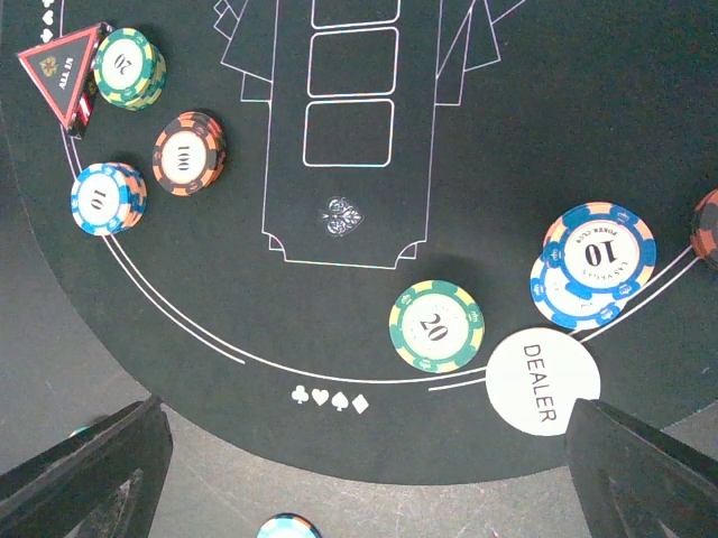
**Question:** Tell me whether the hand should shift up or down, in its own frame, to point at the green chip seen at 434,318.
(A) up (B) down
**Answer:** B

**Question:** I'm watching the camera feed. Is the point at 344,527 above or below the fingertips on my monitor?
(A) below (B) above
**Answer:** A

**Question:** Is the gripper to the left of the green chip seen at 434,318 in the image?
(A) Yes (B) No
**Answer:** A

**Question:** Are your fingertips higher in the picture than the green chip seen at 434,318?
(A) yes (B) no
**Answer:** B

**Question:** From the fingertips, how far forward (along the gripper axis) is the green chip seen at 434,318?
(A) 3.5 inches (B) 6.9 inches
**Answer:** A

